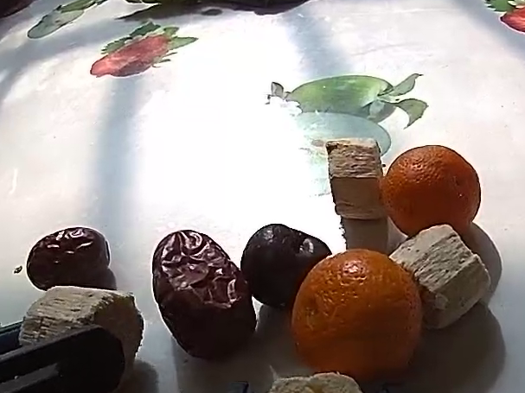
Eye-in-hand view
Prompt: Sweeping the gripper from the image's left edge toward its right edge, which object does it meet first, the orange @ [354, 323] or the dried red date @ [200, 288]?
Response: The dried red date

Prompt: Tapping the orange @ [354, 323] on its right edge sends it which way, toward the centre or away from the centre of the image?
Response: Toward the centre

